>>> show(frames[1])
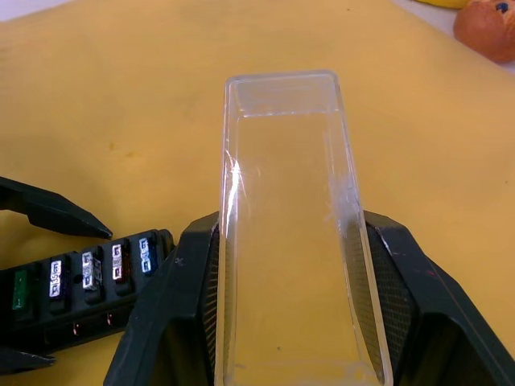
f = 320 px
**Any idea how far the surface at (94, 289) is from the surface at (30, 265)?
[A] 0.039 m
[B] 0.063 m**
A

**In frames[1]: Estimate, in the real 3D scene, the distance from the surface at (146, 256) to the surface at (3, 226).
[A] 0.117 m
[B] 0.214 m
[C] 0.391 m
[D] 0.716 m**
A

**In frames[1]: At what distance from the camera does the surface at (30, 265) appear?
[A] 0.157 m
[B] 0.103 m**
A

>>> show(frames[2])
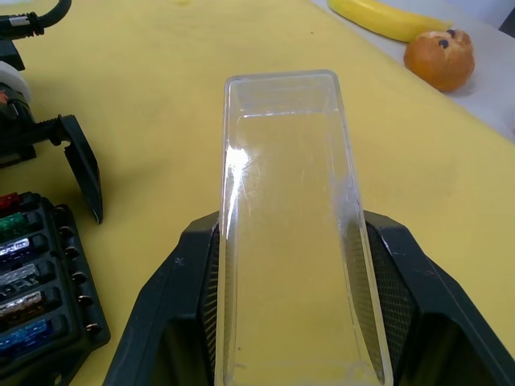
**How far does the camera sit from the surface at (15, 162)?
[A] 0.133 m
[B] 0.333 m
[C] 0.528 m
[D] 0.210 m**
D

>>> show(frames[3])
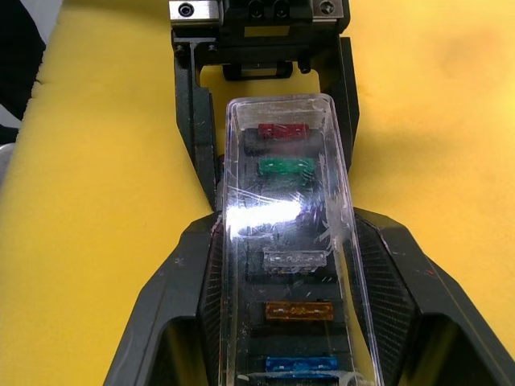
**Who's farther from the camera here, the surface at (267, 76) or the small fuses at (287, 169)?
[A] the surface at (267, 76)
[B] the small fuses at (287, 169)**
A

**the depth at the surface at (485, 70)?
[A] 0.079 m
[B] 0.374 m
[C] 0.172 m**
C

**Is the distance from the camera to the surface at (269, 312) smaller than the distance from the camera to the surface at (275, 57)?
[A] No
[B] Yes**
B

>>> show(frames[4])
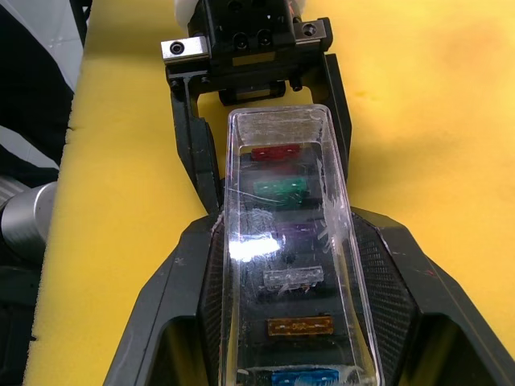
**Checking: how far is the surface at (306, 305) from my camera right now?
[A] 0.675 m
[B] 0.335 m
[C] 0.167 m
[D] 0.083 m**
D

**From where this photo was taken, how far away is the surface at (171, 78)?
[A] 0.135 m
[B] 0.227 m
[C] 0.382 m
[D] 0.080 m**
A

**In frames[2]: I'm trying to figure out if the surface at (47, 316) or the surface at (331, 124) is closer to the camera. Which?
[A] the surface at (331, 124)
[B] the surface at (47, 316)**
A

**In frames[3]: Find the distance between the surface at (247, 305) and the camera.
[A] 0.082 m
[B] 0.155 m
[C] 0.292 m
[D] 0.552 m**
A

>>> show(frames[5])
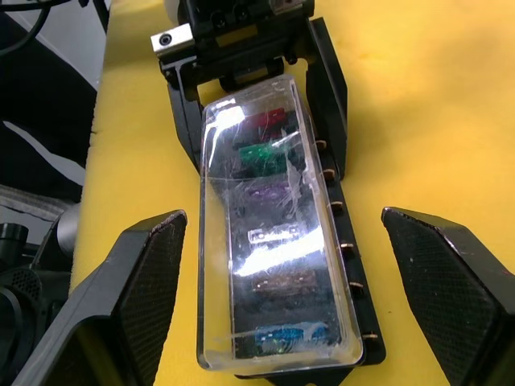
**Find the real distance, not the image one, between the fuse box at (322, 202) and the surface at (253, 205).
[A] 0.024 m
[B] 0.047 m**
A

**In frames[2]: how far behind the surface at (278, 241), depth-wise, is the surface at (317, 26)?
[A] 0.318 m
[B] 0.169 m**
A

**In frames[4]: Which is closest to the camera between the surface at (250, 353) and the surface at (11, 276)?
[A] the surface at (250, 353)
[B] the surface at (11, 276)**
A

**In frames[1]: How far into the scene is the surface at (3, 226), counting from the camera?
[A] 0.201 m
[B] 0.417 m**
A

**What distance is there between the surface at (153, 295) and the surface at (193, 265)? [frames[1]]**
0.010 m

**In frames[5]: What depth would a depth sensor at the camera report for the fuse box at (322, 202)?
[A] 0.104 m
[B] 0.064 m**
A

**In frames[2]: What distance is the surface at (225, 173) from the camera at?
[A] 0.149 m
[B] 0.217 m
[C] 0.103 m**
C

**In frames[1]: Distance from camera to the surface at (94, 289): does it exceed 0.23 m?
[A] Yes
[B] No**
B

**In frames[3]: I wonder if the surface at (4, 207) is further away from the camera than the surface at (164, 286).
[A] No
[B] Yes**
B

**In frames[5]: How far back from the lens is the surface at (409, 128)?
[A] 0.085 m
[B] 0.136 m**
B

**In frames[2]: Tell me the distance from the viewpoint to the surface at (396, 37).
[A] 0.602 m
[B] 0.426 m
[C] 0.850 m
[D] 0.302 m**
B

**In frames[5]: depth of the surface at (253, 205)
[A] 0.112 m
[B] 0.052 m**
A

